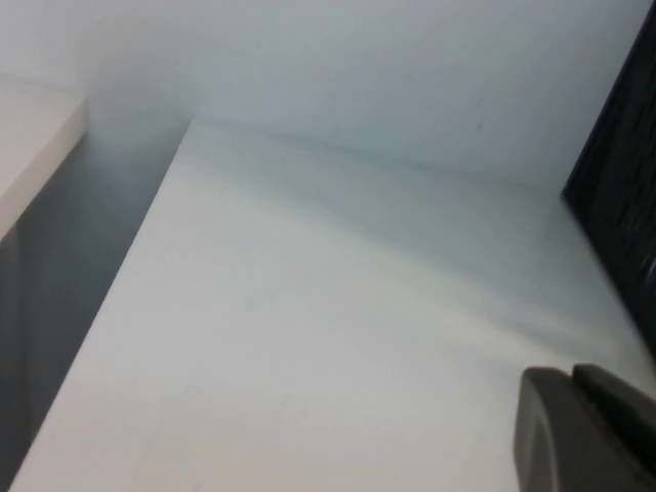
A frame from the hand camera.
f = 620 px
In the actual world, pixel (469, 131) is how far from pixel (120, 182)? Roughly is fine. -> Looks like 34 centimeters.
From where the camera stands, is pixel (362, 408) or pixel (268, 82) closer? -> I'd say pixel (362, 408).
Pick the farther one: pixel (120, 182) or pixel (303, 399). -> The more distant is pixel (120, 182).
